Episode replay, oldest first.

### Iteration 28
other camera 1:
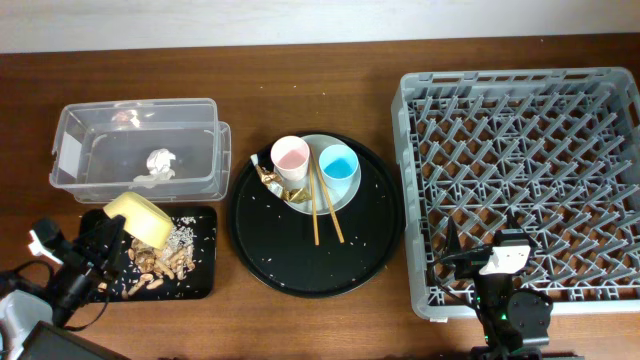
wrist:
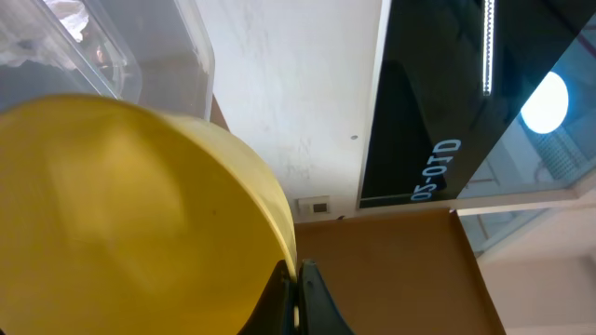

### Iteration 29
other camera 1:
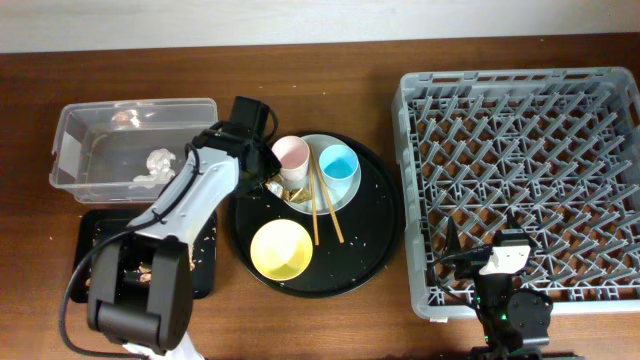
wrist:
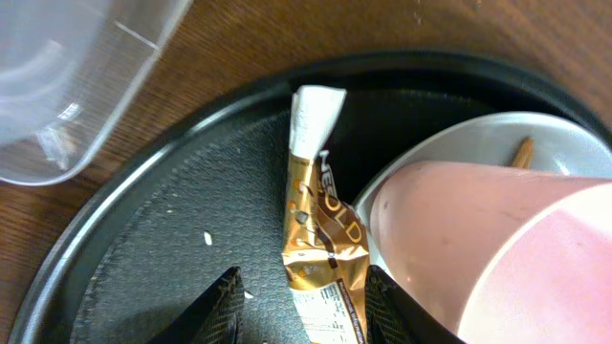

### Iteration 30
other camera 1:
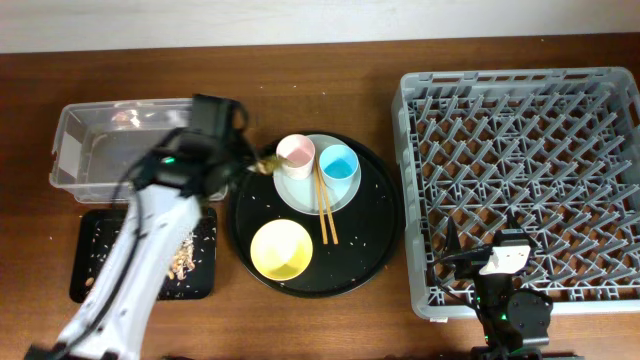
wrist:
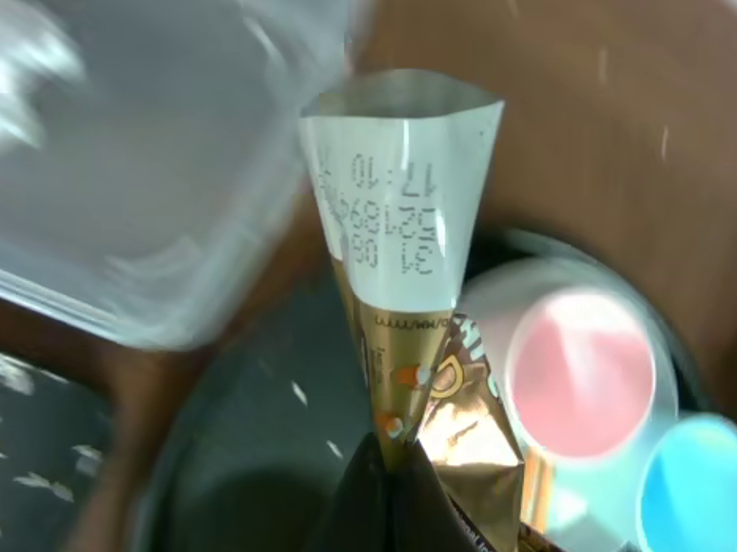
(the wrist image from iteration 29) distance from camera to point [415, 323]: 6 centimetres
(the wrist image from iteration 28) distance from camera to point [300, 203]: 119 centimetres
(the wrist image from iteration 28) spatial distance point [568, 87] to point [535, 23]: 34 centimetres
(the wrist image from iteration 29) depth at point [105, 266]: 14 centimetres
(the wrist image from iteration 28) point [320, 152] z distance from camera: 91 centimetres
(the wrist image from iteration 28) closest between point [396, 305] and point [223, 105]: point [223, 105]
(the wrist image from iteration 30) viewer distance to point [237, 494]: 27 centimetres
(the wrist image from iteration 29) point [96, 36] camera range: 12 centimetres
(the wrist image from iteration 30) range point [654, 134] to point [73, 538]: 42 centimetres
